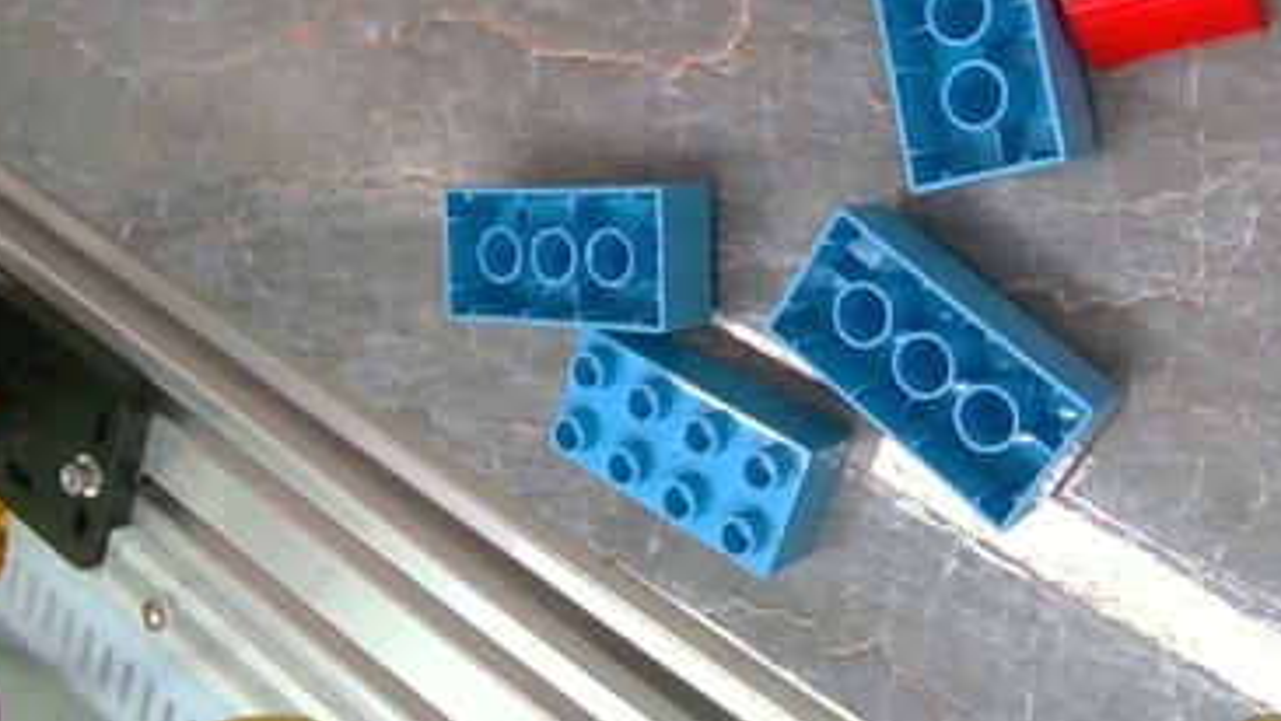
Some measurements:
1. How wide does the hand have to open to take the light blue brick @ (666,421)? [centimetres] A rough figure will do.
4
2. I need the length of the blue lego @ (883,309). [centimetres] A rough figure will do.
6
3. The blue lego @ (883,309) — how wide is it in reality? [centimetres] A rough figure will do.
3
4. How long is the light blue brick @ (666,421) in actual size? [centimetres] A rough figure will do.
7
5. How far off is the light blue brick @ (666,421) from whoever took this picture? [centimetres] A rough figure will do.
30
